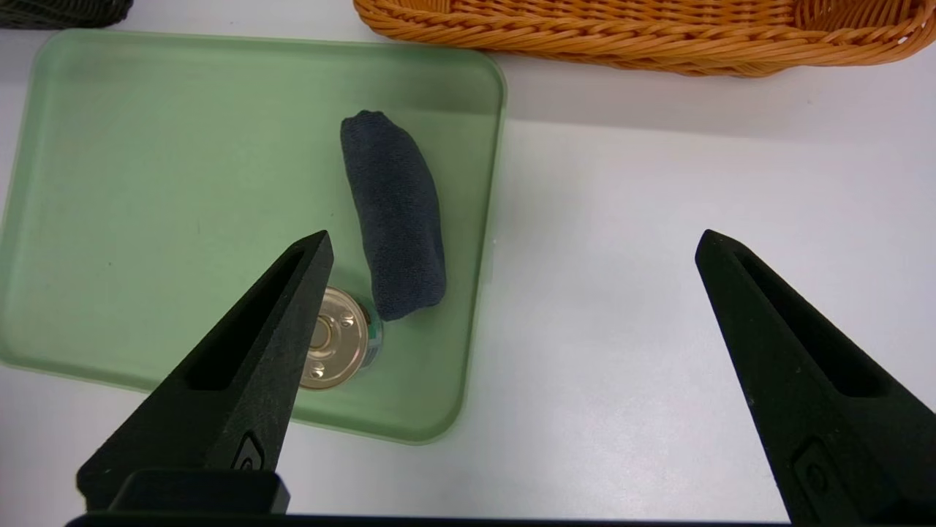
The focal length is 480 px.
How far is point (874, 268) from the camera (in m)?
0.289
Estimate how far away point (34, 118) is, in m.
0.385
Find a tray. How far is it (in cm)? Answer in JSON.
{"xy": [146, 182], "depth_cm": 36.4}
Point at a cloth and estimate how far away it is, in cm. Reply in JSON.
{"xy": [395, 212], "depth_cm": 27.8}
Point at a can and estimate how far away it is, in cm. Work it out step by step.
Position in the image: (341, 344)
Endpoints: (334, 385), (357, 299)
Span in pixels = sqrt((357 - 334)^2 + (385 - 299)^2) = 89 px
True span: about 5.5 cm
Distance from the camera = focal length * true span / span in pixels = 480 * 5.5 / 89 = 29.7 cm
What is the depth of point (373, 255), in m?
0.285
